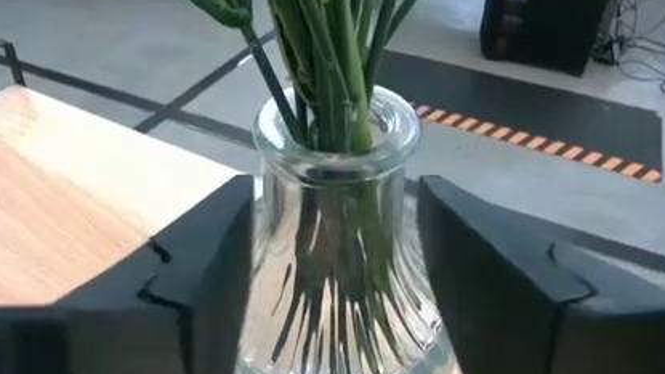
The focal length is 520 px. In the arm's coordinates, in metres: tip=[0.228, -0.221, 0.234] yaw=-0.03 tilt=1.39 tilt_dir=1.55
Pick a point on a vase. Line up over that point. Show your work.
Vase: at (345, 344)
Going straight down, the gripper lands at: (349, 203)
Gap right in the image ≈ -0.002 m
Gap up in the image ≈ -0.017 m
Image right, in the arm's axes = (cos(yaw), sin(yaw)) = (cos(-0.03), sin(-0.03)) = (1.000, -0.030)
Image up, in the arm's axes = (-sin(yaw), cos(yaw)) = (0.030, 1.000)
Move = gap right × image right + gap up × image up = -0.002 × (1.000, -0.030) + (-0.017) × (0.030, 1.000) = (-0.003, -0.017) m
New position = tip + move = (0.228, -0.221) + (-0.003, -0.017) = (0.225, -0.238) m
Length of the move = √((-0.003)² + (-0.017)²) = 0.017 m
Lined up before the move (within 0.02 m)? 0.017 < 0.02, so yes
